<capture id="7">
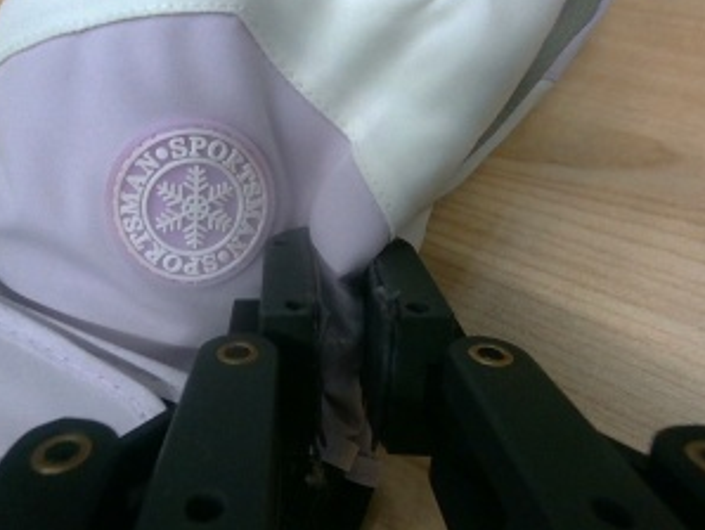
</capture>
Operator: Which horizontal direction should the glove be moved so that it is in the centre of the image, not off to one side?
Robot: right
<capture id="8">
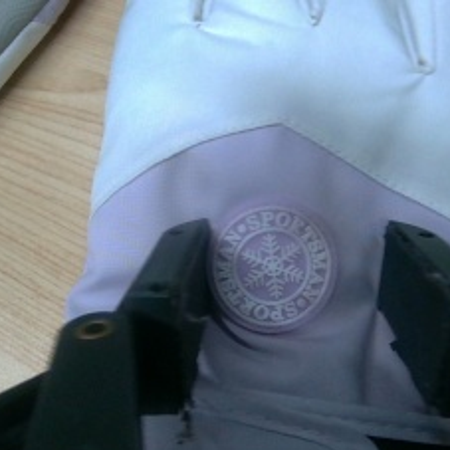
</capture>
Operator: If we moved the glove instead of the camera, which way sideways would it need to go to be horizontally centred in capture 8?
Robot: left
